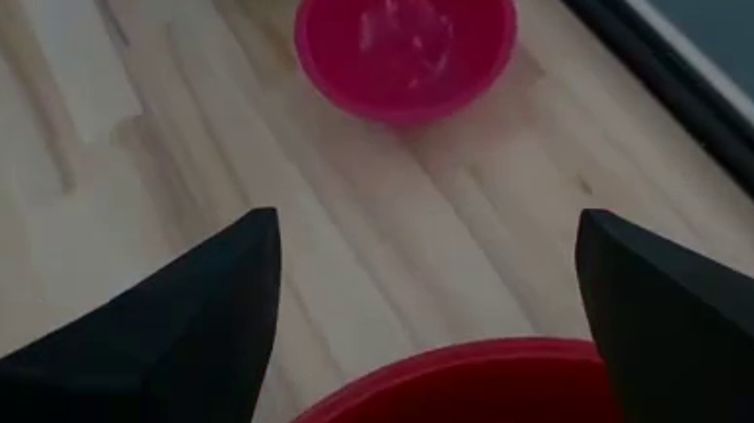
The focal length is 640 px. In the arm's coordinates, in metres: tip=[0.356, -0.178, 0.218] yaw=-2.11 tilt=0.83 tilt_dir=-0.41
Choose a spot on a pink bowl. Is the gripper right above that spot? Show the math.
Pink bowl: at (406, 26)
Spot straight below the gripper: (443, 339)
Error right in the picture ~ -0.014 m
Error up in the picture ~ 0.190 m
Picture right, in the arm's axes = (cos(yaw), sin(yaw)) = (cos(-2.11), sin(-2.11)) = (-0.513, -0.858)
Picture up, in the arm's axes = (-sin(yaw), cos(yaw)) = (0.858, -0.513)
Move = error right * picture right + error up * picture up = -0.014 * (-0.513, -0.858) + 0.190 * (0.858, -0.513) = (0.170, -0.085) m
Goal = tip + move = (0.356, -0.178) + (0.170, -0.085) = (0.526, -0.263) m
Length of the move = sqrt(0.170**2 + (-0.085)**2) = 0.190 m
Lined up (within 0.02 m)? 0.190 >= 0.02, so no
